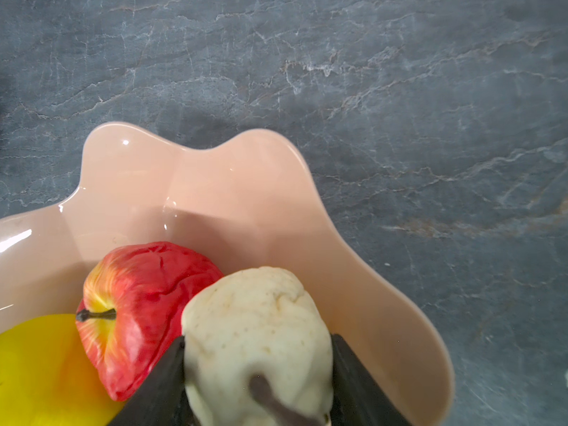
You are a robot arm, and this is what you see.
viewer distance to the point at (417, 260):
158 mm
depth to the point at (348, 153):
173 mm
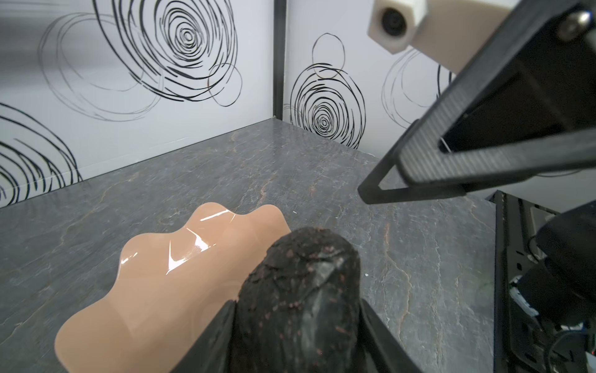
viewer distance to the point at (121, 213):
376 mm
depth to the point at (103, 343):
193 mm
